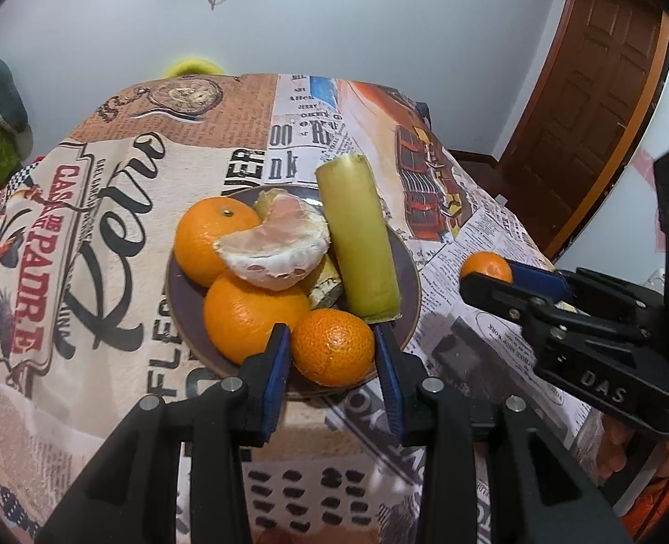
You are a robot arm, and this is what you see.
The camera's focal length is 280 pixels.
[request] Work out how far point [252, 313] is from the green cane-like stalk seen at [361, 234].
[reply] 7.9 centimeters
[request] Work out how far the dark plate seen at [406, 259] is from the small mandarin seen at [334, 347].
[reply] 14.9 centimeters
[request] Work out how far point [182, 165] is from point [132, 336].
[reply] 20.7 centimeters
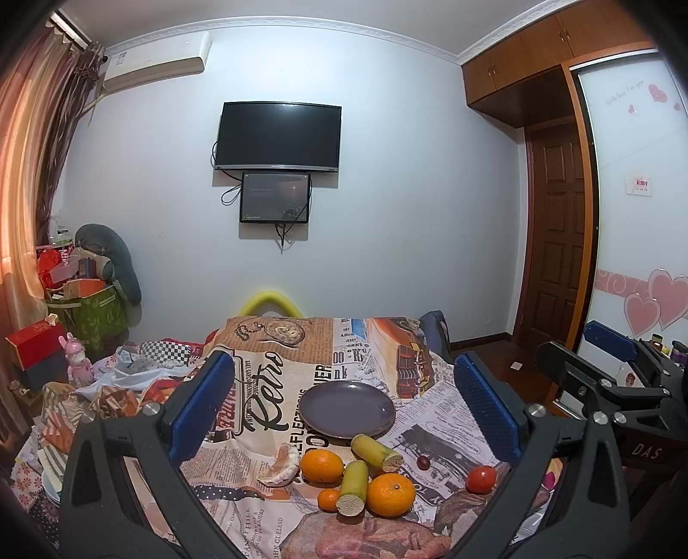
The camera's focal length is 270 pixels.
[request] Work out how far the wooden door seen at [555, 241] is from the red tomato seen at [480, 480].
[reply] 210.7 centimeters
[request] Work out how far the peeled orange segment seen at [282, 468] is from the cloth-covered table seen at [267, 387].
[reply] 24.3 centimeters
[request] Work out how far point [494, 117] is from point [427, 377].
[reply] 227.8 centimeters
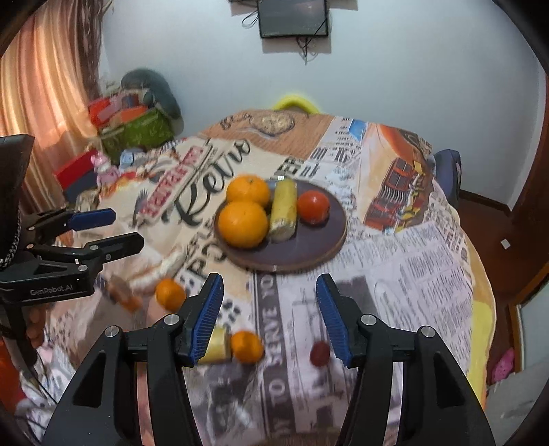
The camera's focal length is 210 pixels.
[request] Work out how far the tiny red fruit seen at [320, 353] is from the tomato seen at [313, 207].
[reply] 18.5 centimeters
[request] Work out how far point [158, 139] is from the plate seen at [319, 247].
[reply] 158.2 centimeters
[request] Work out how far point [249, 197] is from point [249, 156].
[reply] 20.8 centimeters
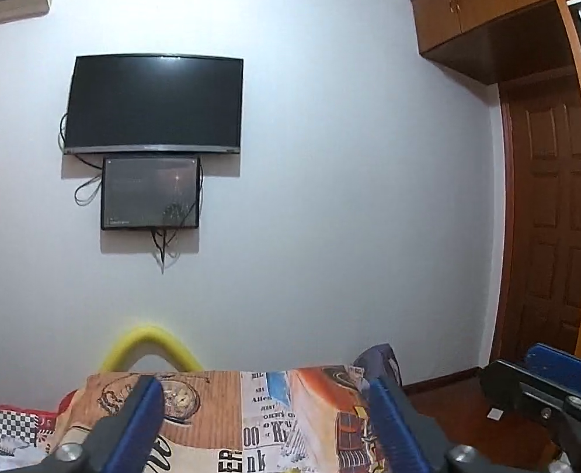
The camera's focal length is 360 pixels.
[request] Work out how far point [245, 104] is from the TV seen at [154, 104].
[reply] 40.3 centimeters
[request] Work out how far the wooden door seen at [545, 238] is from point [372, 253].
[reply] 111.3 centimeters
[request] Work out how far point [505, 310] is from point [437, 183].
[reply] 94.7 centimeters
